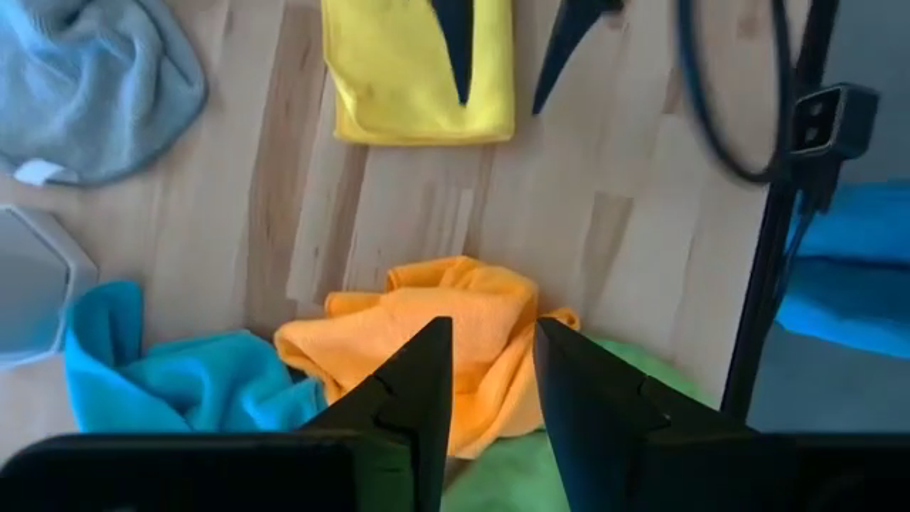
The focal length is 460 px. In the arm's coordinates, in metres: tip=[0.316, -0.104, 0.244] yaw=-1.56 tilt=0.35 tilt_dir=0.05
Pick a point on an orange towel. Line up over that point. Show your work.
Orange towel: at (472, 300)
Spot straight below the gripper: (479, 290)
Offset right in the picture ≈ -0.005 m
Offset up in the picture ≈ -0.006 m
Picture right, in the arm's axes = (cos(yaw), sin(yaw)) = (cos(-1.56), sin(-1.56)) = (0.011, -1.000)
Picture up, in the arm's axes = (-sin(yaw), cos(yaw)) = (1.000, 0.011)
Move = offset right × picture right + offset up × picture up = -0.005 × (0.011, -1.000) + (-0.006) × (1.000, 0.011) = (-0.006, 0.005) m
New position = tip + move = (0.316, -0.104) + (-0.006, 0.005) = (0.310, -0.099) m
Distance to move = √((-0.006)² + 0.005²) = 0.008 m
Lined up to begin with (within 0.02 m)? 0.008 < 0.02, so yes
